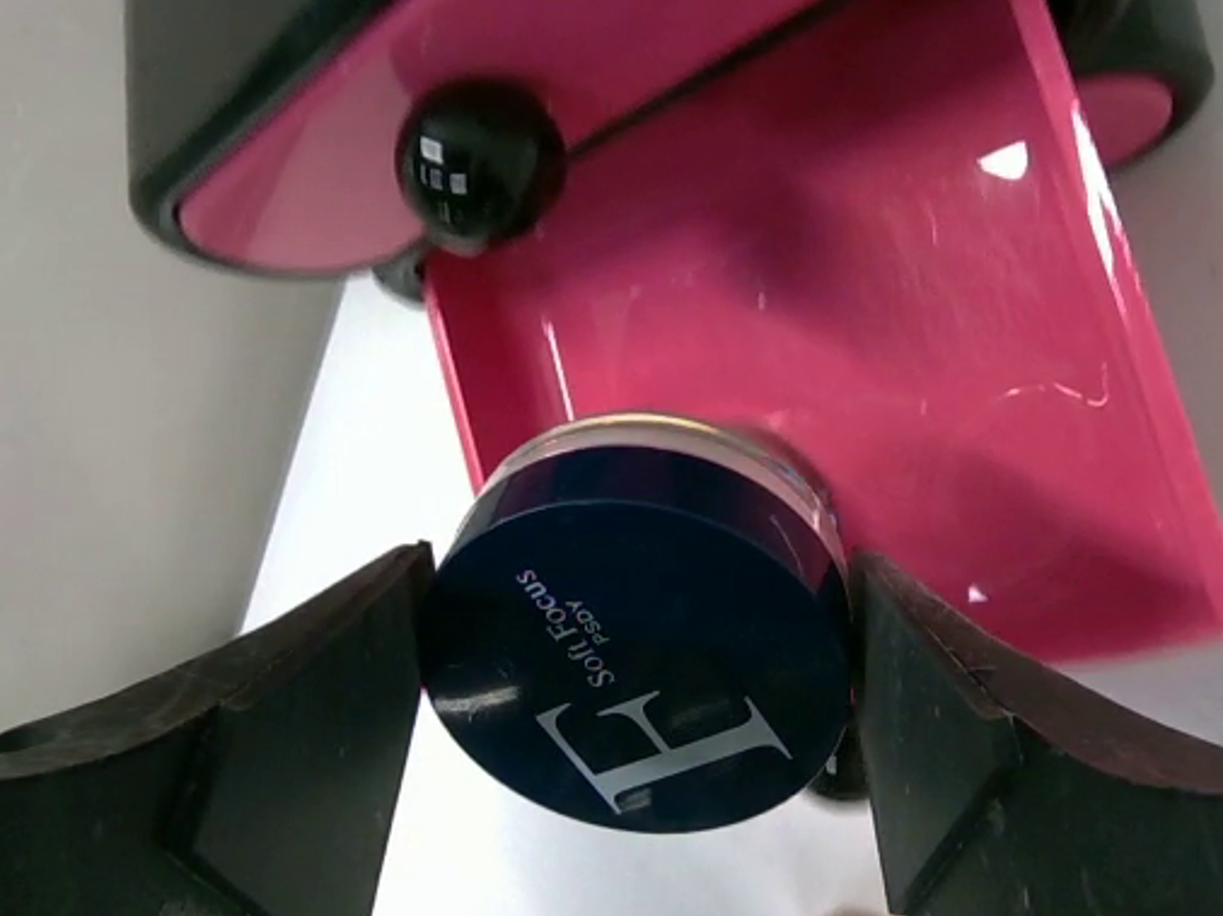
> Does the blue compact have a width larger than 2.9 cm? Answer yes or no.
yes
> Need the closer of the black knob @ x=484, y=153 and the blue compact to the camera.
blue compact
> Looking at the picture, what's the actual width of the black knob @ x=484, y=153 (cm)? Just the number.
2.9
